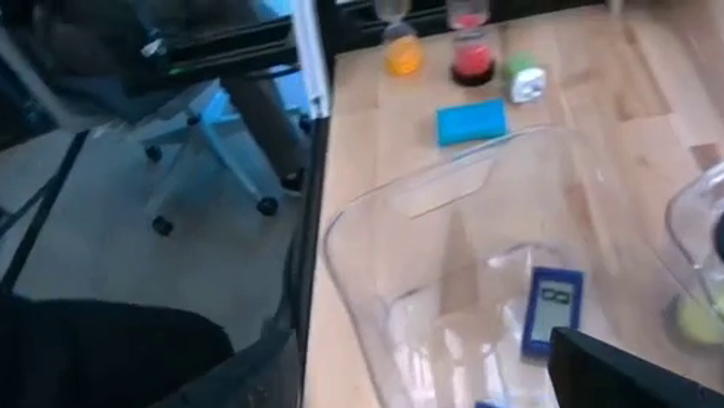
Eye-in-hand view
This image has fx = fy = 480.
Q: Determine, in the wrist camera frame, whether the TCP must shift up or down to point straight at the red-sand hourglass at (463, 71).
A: Up.
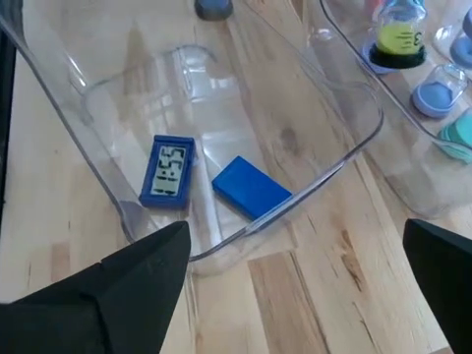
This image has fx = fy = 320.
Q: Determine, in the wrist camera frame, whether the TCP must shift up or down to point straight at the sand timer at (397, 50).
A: Up.
